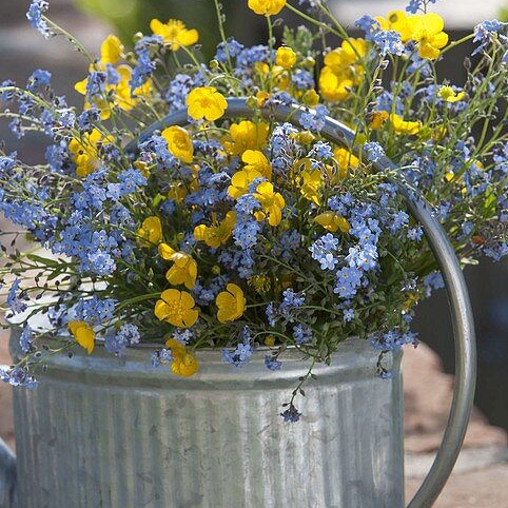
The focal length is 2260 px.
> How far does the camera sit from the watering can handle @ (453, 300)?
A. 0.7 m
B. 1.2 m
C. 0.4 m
B
